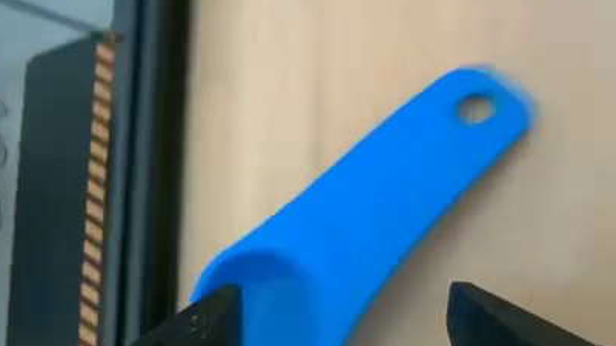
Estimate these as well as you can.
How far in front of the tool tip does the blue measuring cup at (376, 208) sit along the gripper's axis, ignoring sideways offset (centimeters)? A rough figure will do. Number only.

3

